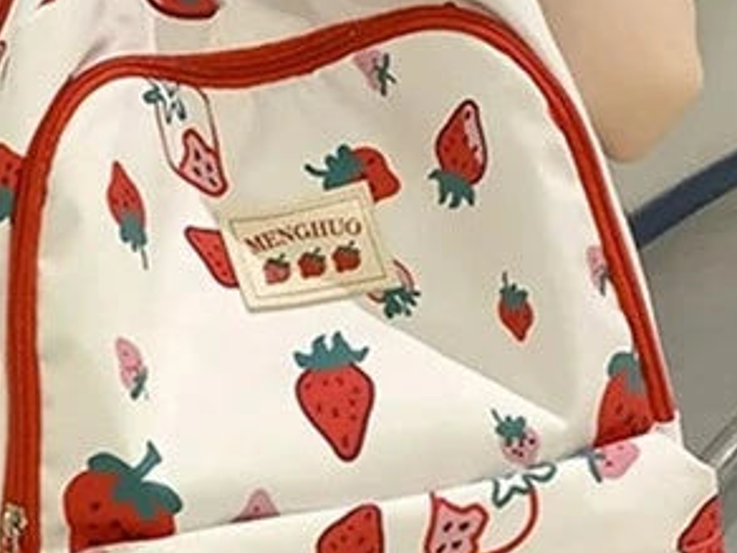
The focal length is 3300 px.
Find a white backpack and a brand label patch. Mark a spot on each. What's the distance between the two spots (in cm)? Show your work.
White backpack: pixel (268, 425), depth ≈ 104.7 cm
Brand label patch: pixel (309, 251), depth ≈ 106.6 cm
Difference across the image ≈ 5.8 cm
Depth difference = 106.6 - 104.7 = 1.9 cm
Distance = sqrt(difference across the image^2 + depth difference^2) = sqrt(5.8^2 + 1.9^2) = 6.1 cm
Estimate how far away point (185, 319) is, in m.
1.041
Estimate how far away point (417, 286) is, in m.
1.083
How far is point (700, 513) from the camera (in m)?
1.124
